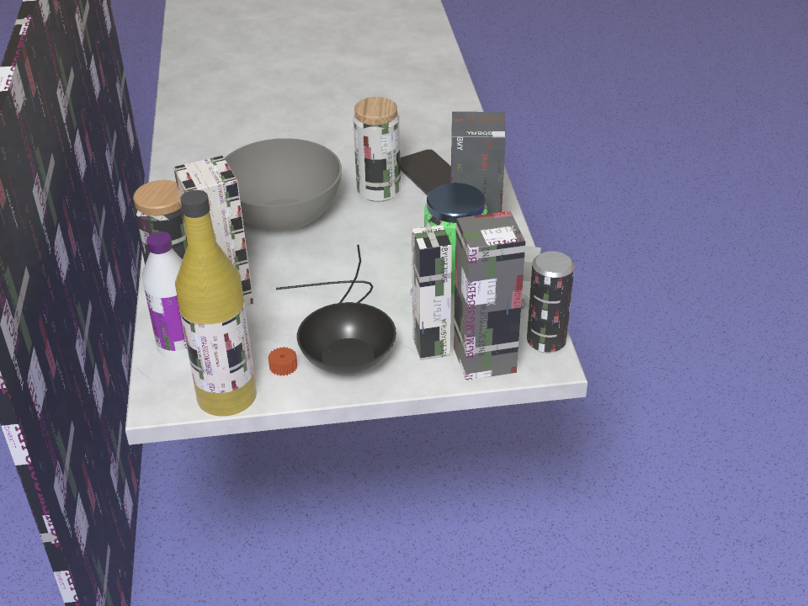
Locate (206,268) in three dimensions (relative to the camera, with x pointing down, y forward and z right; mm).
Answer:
(-38, 1223, -223)

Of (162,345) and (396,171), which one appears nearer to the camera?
(162,345)

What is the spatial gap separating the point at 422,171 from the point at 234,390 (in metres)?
0.594

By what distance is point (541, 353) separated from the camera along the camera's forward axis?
1430 mm

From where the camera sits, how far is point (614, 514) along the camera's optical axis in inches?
80.40

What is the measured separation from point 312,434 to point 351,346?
31.90 inches

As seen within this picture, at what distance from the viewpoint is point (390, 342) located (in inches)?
55.49

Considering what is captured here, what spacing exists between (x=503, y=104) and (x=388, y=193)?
5.428 feet

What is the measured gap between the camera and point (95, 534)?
5.475 feet

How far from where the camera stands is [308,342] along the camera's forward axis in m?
1.422

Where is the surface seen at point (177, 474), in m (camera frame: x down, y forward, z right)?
(0.338, 2.137, -0.448)

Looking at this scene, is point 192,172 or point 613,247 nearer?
point 192,172

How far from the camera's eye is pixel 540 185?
9.582ft

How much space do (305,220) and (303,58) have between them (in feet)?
1.995

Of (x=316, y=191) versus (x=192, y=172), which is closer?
(x=192, y=172)

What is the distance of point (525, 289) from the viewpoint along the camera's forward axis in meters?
1.536

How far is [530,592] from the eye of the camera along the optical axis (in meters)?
1.909
